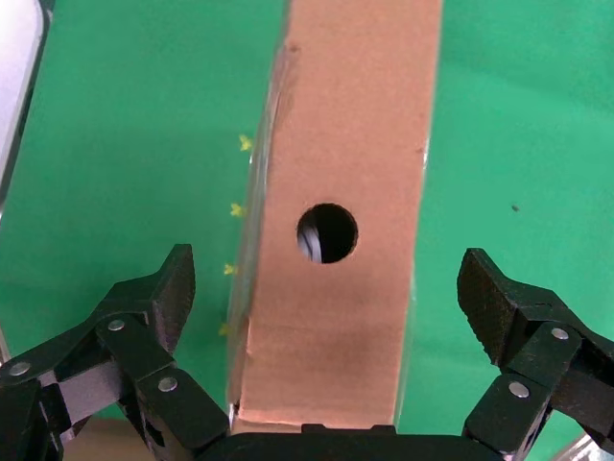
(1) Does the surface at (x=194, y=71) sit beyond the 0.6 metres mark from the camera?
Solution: no
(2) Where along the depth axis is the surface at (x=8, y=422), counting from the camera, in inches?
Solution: 2.9 inches
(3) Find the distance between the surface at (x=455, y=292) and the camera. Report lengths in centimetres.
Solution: 40.1 centimetres
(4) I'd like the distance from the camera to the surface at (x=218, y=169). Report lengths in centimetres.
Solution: 37.2 centimetres
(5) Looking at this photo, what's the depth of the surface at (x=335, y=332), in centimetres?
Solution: 14.3 centimetres
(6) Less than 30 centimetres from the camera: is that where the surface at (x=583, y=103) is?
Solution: no
